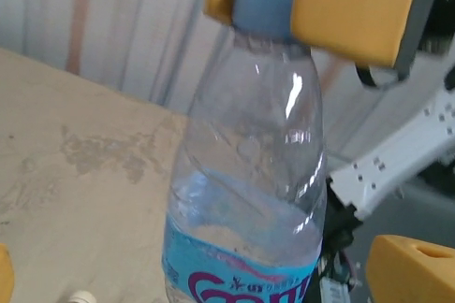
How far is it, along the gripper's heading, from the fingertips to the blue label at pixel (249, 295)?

1.3 inches.

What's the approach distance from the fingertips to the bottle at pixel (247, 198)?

1.8 inches.

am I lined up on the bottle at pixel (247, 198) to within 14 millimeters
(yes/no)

No.

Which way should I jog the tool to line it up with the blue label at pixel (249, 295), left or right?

Right.

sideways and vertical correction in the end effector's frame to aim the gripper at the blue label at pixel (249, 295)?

1.0 inches right / 2.3 inches down.

